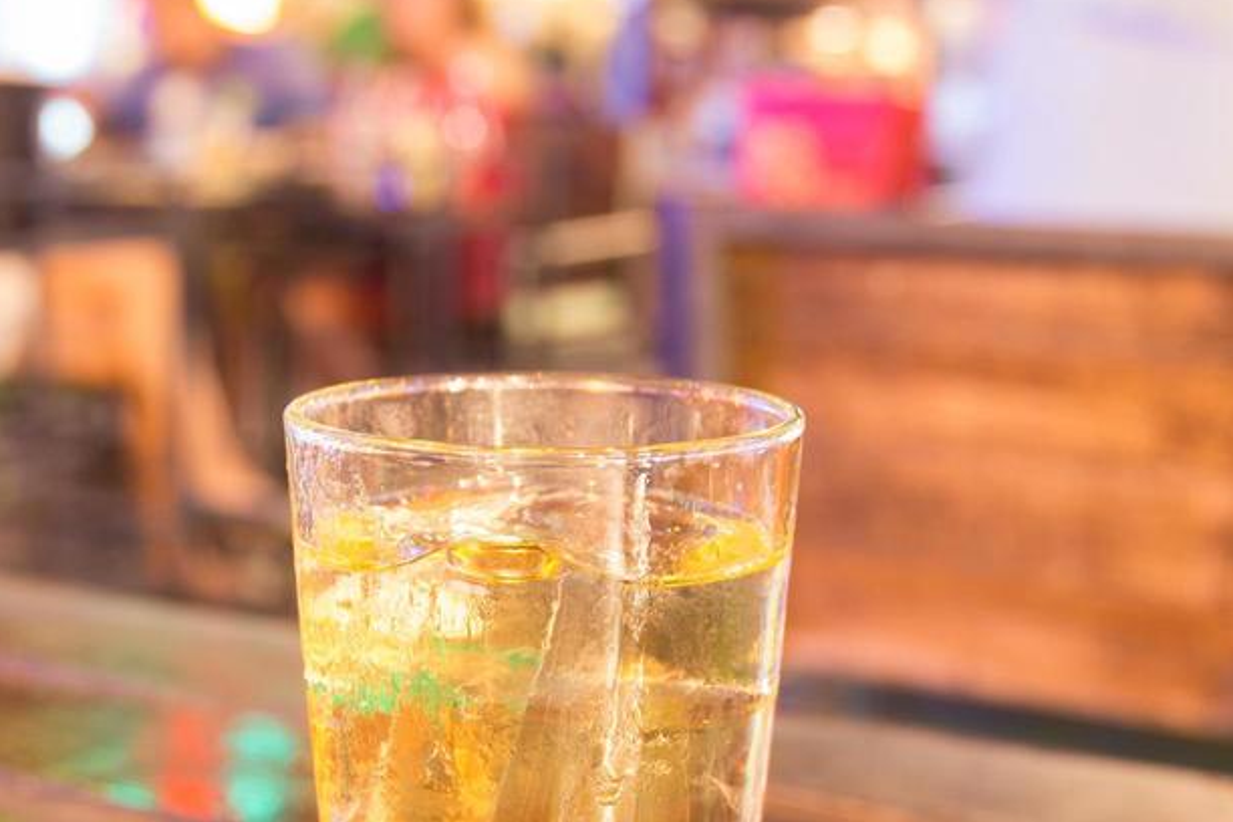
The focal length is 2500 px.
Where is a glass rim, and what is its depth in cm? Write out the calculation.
Position in the image: (450, 385)
Opposite edges: (283, 416), (804, 422)
Span in the image = √((804 − 283)² + (422 − 416)²) = 521 px
True span ≈ 9.0 cm
Distance from the camera = focal length × true span / span in the image = 2500 × 9.0 / 521 = 43.2 cm
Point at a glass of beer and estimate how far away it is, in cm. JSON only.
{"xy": [544, 794], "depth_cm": 41.0}
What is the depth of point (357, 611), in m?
0.421
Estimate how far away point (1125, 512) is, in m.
1.296
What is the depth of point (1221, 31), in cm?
176.5
